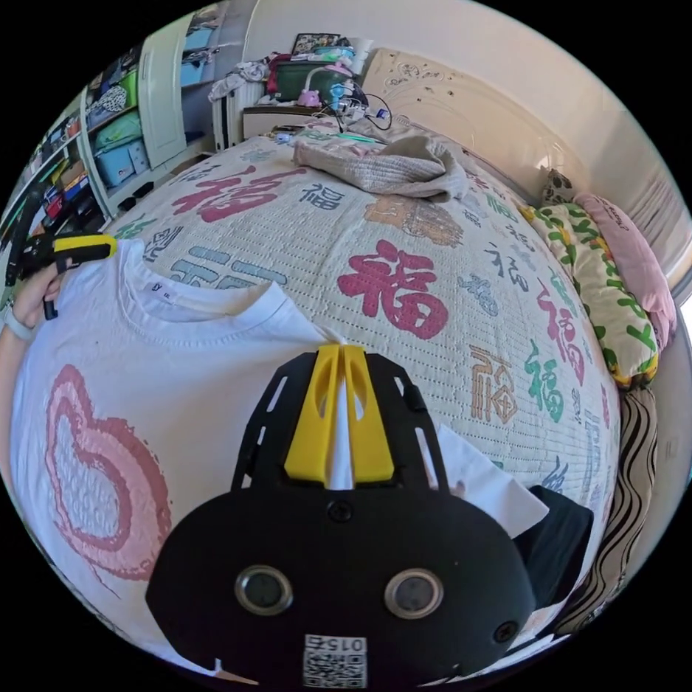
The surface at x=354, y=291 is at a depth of 22.6 centimeters.
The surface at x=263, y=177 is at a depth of 32.3 centimeters.
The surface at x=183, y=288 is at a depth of 18.4 centimeters.
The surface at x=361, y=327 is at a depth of 20.9 centimeters.
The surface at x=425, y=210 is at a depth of 35.3 centimeters.
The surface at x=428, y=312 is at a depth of 23.5 centimeters.
